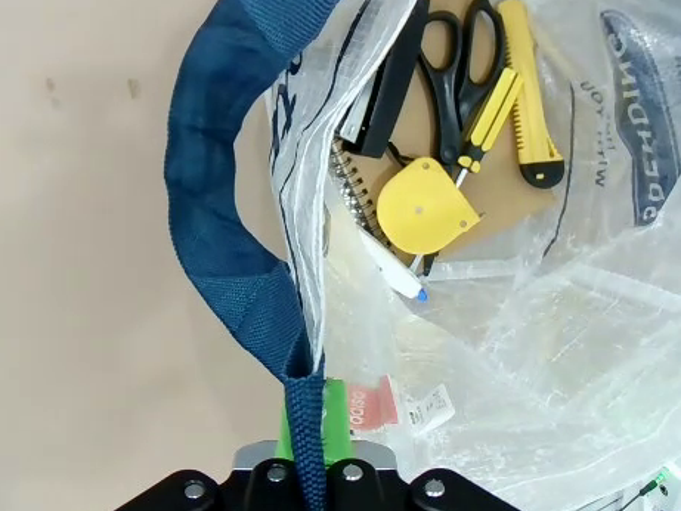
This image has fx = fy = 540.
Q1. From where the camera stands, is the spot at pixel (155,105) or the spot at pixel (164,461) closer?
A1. Checking the spot at pixel (155,105) against the spot at pixel (164,461), the one with less depth is the spot at pixel (155,105).

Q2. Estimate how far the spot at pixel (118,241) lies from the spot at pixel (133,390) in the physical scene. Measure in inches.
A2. The Euclidean distance from the spot at pixel (133,390) to the spot at pixel (118,241) measures 4.5 in.

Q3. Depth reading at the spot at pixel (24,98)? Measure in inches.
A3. From the viewpoint of this photo, the spot at pixel (24,98) is 12.0 in away.

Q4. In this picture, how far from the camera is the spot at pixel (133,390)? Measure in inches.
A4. Looking through the camera, the spot at pixel (133,390) is about 14.6 in away.

